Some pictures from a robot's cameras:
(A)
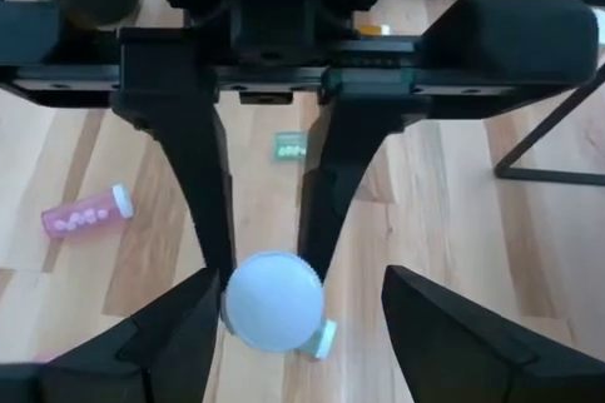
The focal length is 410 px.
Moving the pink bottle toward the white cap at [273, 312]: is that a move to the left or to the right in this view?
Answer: right
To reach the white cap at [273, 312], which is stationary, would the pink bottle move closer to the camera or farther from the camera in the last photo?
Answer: closer
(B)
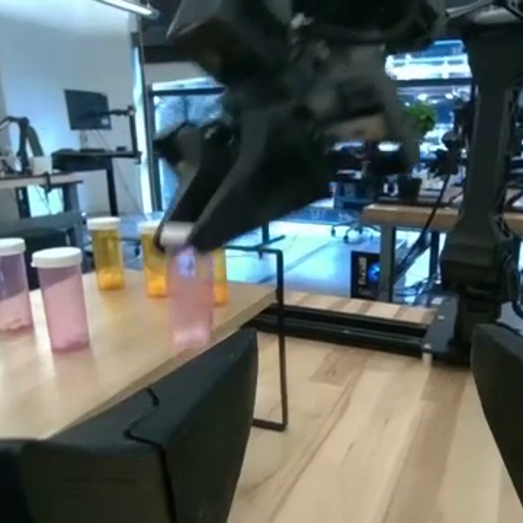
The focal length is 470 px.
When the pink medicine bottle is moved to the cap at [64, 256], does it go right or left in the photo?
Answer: left
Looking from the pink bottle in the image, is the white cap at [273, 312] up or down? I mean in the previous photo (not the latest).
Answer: down
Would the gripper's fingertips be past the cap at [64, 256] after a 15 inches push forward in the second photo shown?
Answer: yes
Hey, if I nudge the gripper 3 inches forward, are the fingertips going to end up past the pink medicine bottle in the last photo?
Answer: no
